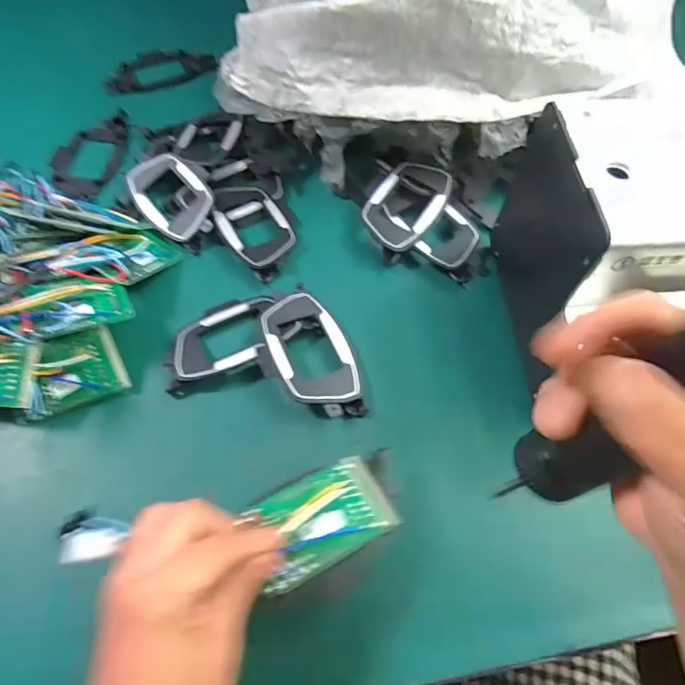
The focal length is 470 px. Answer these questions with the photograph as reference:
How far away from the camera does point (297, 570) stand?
10.33 inches

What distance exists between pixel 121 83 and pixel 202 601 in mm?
560

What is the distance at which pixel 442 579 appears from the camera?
30.1cm

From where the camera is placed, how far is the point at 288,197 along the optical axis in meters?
0.458

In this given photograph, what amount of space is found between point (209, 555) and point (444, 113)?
0.380m

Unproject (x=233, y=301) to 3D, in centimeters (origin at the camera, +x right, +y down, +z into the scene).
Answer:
(-9.0, -3.4, 39.3)

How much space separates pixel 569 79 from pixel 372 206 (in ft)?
0.646

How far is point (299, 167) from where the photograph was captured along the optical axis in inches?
18.55

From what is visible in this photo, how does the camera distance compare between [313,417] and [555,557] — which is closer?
[555,557]

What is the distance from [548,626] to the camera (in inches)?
11.14

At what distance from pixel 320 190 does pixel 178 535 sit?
1.141 ft

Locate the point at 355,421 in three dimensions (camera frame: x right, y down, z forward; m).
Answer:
(0.010, 0.059, 0.353)

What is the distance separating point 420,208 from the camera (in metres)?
0.436

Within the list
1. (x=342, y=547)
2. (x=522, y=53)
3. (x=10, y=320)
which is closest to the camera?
(x=342, y=547)

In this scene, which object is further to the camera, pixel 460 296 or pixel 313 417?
pixel 460 296

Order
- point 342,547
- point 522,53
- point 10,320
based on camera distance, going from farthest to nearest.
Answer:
1. point 522,53
2. point 10,320
3. point 342,547

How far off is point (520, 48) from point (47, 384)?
0.448m

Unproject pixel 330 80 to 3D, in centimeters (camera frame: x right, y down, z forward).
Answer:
(-1.0, -22.4, 40.5)

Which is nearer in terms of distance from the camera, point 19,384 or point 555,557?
point 555,557

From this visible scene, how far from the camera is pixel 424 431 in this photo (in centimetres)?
33.4

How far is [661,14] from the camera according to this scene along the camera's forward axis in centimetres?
42.5

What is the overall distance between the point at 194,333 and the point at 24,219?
163mm

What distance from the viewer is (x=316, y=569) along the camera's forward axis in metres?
0.265
